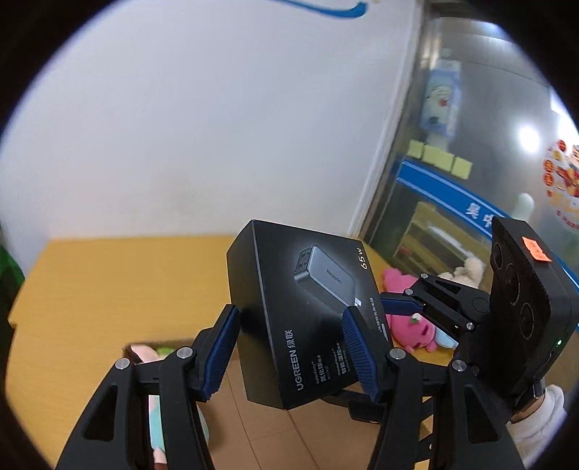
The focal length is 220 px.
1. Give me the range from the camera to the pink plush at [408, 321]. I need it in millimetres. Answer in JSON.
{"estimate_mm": 481}
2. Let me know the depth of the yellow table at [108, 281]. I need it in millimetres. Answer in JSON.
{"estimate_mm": 442}
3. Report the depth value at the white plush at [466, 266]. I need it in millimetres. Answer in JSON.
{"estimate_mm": 558}
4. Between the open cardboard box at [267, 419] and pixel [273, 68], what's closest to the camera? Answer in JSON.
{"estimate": "open cardboard box at [267, 419]"}
